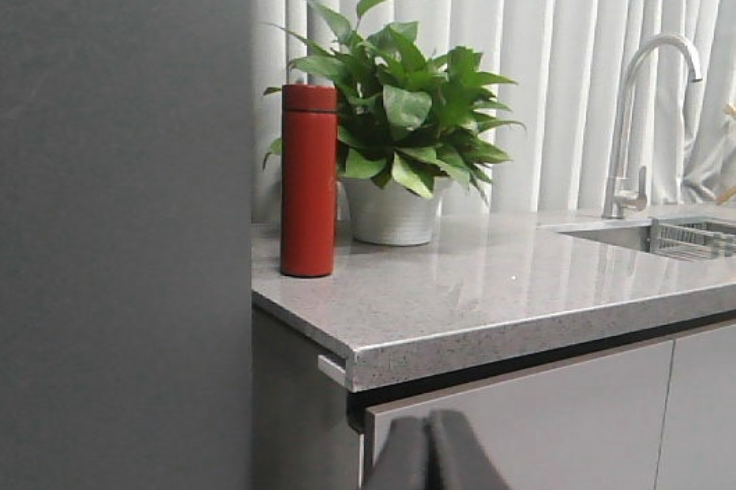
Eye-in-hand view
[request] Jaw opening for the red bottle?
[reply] 6.8 cm.
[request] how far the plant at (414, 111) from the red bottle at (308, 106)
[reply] 24.1 cm.
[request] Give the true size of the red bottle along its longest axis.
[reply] 24.5 cm.
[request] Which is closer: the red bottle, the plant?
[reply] The red bottle.
